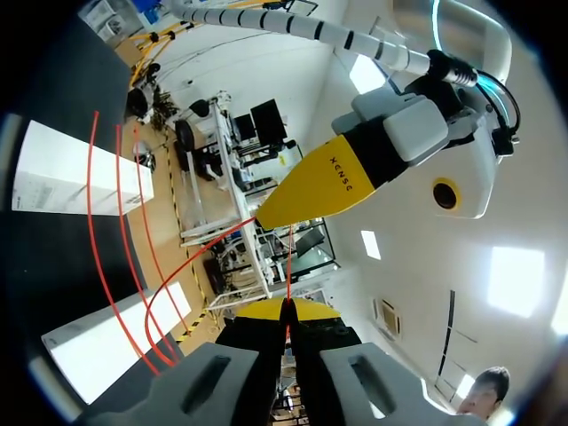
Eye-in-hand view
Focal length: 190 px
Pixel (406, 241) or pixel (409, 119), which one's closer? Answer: pixel (409, 119)
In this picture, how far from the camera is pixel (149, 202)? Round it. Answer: 1.3 m
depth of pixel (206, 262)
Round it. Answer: 2.1 m
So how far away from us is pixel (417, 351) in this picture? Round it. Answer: 2.1 m
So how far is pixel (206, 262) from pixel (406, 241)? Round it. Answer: 2.7 m
